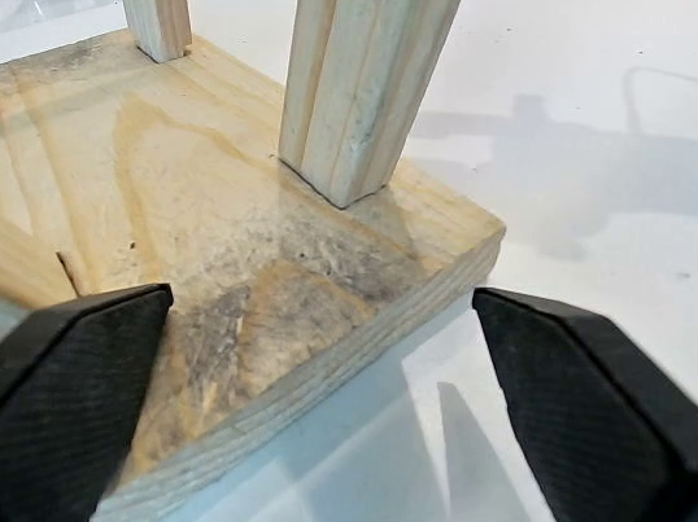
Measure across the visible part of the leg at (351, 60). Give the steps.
Actual size ≈ 4.1 cm
Endpoints: (291, 52), (432, 72)
Size in the image = sqrt((432 - 291)^2 + (72 - 52)^2) = 142 px
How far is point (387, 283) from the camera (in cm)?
10.3
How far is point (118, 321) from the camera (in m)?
0.076
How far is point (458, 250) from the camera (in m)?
0.109
